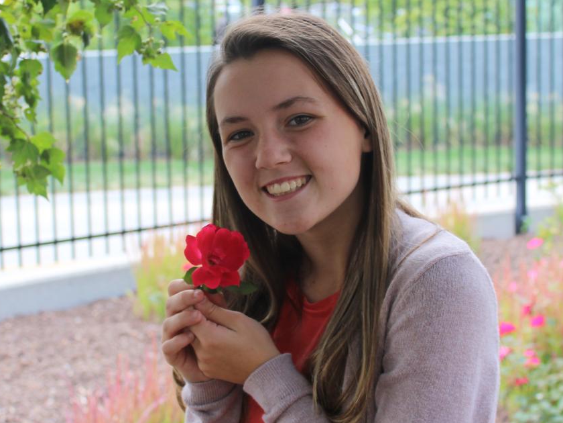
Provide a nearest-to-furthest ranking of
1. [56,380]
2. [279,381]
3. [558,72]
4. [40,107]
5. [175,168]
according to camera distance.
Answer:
[279,381]
[56,380]
[40,107]
[175,168]
[558,72]

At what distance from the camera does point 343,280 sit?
1.48 m

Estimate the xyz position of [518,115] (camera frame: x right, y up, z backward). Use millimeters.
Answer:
(1714, 696, -6842)

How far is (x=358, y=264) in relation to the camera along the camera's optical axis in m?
1.42

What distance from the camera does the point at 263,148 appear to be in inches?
54.6

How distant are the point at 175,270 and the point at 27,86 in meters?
3.21

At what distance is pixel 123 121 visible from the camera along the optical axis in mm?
11935

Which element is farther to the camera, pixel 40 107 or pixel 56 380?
pixel 40 107

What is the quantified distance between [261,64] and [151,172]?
1003 cm

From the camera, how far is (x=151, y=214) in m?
9.03

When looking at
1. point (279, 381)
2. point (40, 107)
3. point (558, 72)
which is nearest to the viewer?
point (279, 381)

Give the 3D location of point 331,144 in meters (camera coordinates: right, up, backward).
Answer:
(0.07, 0.10, -1.40)

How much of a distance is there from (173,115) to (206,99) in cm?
1188

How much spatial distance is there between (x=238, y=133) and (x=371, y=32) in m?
13.8

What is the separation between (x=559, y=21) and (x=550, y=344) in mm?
14703

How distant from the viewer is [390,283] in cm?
137

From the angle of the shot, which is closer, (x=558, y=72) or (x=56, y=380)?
(x=56, y=380)

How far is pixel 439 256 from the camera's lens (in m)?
1.33

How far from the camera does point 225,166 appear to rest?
1.59m

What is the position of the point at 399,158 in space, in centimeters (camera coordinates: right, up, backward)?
(160, 72, -1285)

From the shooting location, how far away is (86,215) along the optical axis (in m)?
8.59

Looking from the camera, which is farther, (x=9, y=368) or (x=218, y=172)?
(x=9, y=368)

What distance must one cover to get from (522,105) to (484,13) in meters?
8.73
